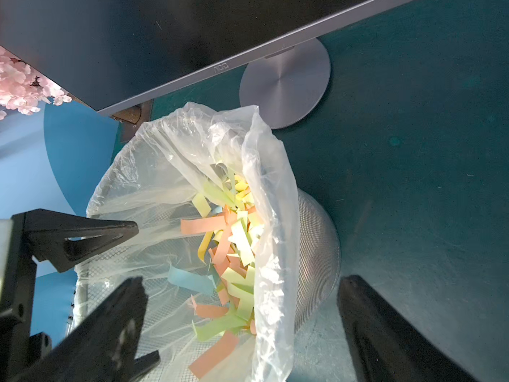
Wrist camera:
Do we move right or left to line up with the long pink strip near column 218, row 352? left
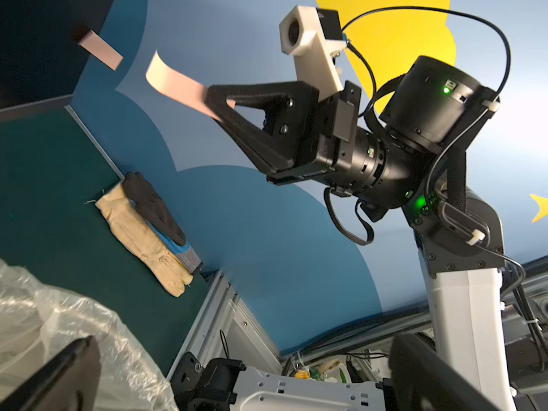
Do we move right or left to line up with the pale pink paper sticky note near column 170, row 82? left
